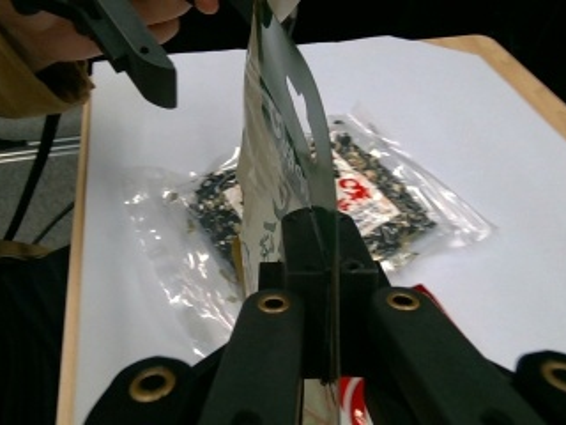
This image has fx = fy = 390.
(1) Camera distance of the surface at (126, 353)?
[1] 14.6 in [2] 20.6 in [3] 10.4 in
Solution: 3
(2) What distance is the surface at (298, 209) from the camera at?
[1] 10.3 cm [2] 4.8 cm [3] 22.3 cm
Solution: 1
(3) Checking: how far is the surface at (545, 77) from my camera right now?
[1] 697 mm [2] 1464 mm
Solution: 2
